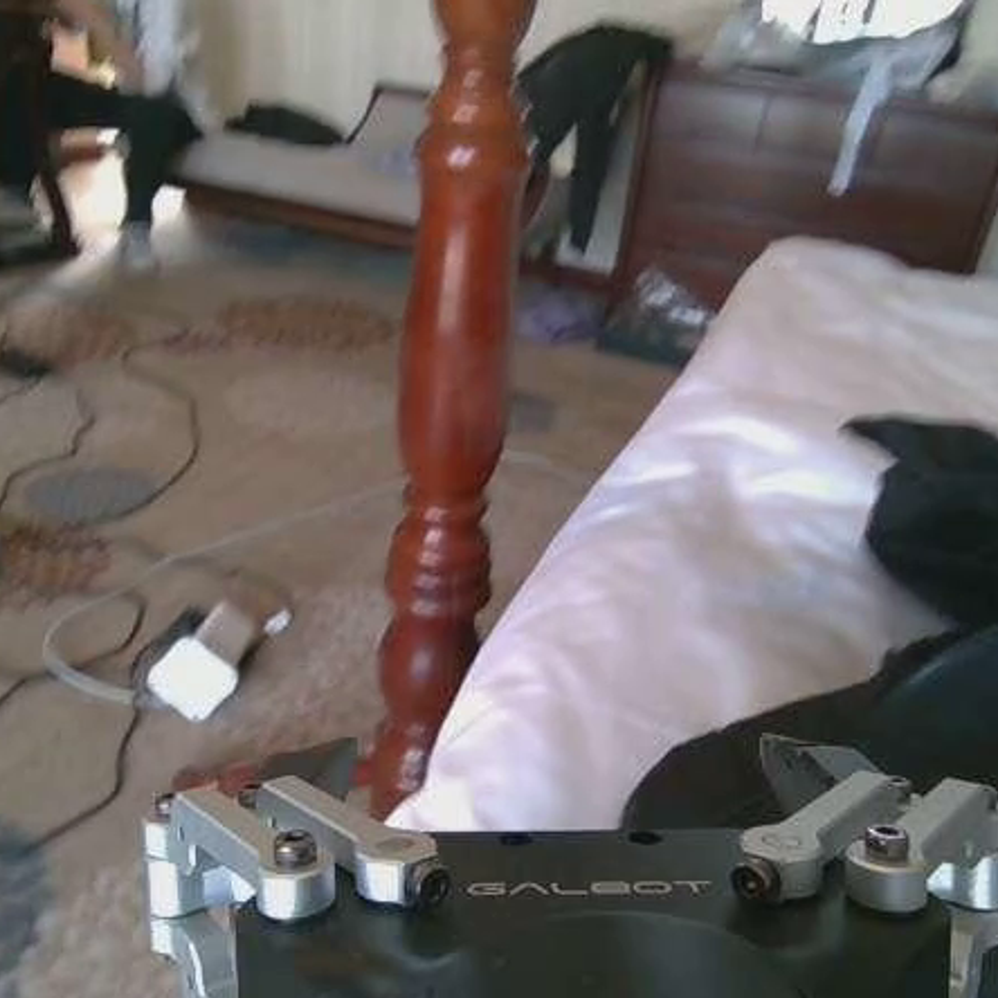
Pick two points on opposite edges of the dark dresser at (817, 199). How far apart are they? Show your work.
Real span ≈ 111.3 cm
Opposite edges: (641, 171), (987, 228)
Apparent span = sqrt((987 - 641)^2 + (228 - 171)^2) = 351 px
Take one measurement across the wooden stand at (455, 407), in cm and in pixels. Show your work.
Real span ≈ 8.6 cm
Opposite edges: (402, 403), (505, 412)
Apparent span = sqrt((505 - 402)^2 + (412 - 403)^2) = 103 px
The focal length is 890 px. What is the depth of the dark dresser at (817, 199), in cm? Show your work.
Depth = focal length * real span / apparent span = 890 * 111.3 / 351 = 282.2 cm
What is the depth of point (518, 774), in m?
0.380
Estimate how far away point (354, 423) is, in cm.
222.4
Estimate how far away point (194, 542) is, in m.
1.657
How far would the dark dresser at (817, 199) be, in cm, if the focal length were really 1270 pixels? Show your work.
Depth = focal length * real span / apparent span = 1270 * 111.3 / 351 = 402.7 cm
